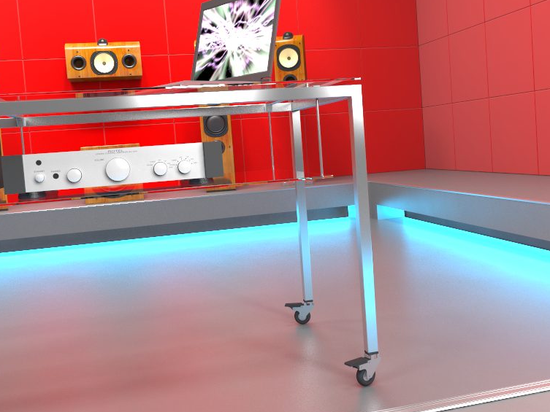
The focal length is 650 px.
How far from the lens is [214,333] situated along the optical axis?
1.97 meters

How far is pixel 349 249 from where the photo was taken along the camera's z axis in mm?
3218

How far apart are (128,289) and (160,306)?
38 cm

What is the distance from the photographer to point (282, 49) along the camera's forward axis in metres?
4.60

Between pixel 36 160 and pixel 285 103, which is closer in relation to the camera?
pixel 36 160

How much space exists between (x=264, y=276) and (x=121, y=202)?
1658mm

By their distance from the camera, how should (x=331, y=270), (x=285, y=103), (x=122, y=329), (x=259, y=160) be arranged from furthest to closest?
1. (x=259, y=160)
2. (x=331, y=270)
3. (x=122, y=329)
4. (x=285, y=103)

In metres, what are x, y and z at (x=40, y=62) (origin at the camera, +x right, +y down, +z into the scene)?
(-1.64, -1.01, 4.54)

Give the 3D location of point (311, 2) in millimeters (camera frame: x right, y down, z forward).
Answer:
(282, -1575, 4938)

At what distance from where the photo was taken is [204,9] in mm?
1832

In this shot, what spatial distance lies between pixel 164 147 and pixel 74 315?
3.89ft

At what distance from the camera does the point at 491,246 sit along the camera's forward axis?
3.03m

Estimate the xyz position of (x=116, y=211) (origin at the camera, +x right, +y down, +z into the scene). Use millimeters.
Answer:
(-961, 34, 3971)

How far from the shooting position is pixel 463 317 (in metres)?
1.93

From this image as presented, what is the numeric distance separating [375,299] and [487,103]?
2.52m

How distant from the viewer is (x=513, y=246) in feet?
9.79

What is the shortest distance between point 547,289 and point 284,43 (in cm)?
274

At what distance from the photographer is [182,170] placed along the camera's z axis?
1369 mm

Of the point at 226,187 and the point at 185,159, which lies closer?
the point at 185,159

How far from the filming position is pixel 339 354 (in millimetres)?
1693

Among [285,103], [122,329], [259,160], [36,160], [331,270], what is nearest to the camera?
[36,160]

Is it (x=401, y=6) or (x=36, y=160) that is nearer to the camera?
(x=36, y=160)

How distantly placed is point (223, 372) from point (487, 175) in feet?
9.66
